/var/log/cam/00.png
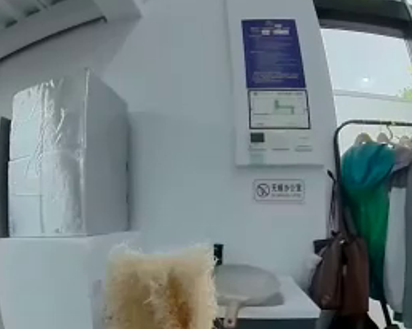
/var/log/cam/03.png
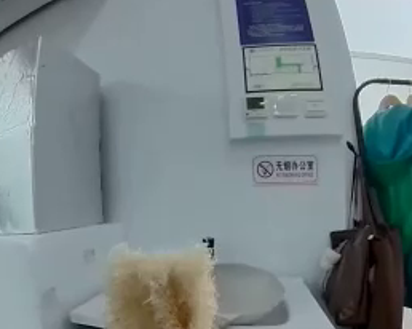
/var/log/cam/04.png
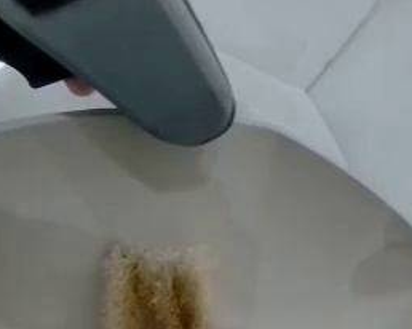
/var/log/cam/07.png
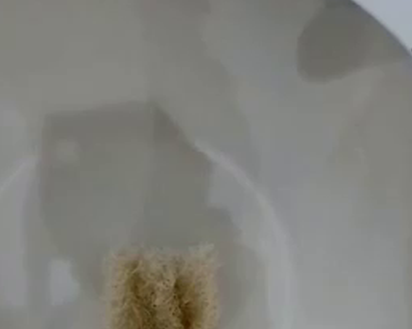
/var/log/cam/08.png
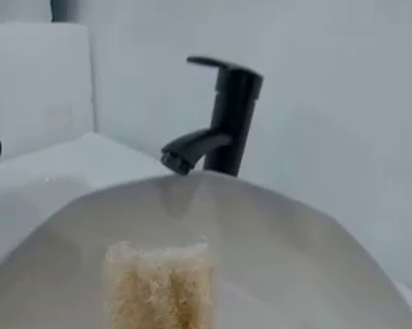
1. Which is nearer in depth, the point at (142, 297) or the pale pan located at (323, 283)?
The point at (142, 297) is closest.
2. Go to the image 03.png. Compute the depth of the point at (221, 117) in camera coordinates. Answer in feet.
The point at (221, 117) sits about 3.3 feet away.
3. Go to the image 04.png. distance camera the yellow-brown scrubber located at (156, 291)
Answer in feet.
0.3 feet, roughly.
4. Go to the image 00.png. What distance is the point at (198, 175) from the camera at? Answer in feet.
Roughly 4.0 feet from the viewpoint.
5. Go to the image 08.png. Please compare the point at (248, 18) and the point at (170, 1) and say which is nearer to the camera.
The point at (248, 18), it seems.
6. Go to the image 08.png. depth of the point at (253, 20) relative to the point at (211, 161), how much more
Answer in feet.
It's 0.2 feet deeper.
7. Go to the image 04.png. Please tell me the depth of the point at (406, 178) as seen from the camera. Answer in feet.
0.8 feet from the camera.
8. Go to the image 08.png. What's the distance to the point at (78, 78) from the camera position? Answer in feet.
1.6 feet from the camera.
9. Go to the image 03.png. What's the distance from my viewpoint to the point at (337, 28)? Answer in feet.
Close to 3.1 feet.
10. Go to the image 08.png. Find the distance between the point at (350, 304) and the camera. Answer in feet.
About 0.5 feet.
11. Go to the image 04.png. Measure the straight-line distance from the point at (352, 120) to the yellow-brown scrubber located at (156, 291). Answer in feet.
It's about 1.2 feet.
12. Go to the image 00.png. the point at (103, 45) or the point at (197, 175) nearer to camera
the point at (197, 175)
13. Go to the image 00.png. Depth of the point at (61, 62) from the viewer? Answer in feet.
Close to 5.1 feet.
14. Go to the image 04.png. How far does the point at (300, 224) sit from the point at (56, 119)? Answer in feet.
~0.4 feet
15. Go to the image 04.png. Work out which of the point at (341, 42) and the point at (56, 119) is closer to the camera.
The point at (56, 119) is closest.
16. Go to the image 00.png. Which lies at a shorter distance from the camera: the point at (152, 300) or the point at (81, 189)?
The nearer one is the point at (152, 300).
